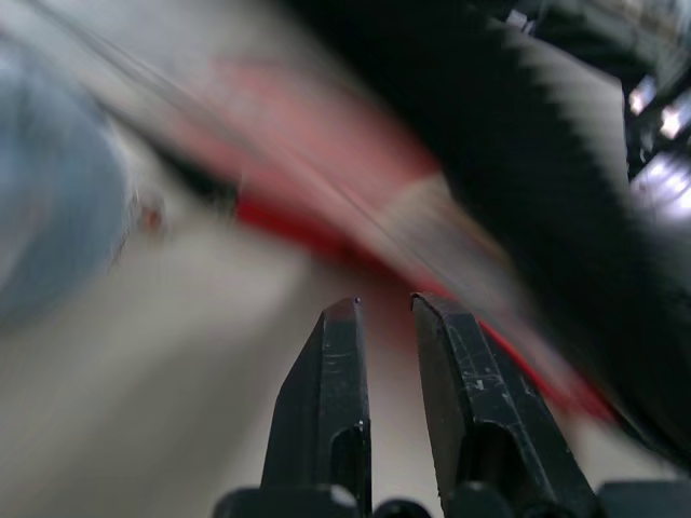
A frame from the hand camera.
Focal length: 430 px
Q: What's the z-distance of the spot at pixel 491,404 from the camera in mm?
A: 63
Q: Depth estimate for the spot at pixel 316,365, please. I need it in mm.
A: 70
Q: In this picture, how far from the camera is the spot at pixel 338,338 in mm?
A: 75
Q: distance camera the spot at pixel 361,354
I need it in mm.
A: 71
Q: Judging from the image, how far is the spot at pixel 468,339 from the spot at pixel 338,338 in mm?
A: 23
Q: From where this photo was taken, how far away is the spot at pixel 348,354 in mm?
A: 71
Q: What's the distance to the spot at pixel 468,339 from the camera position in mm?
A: 75
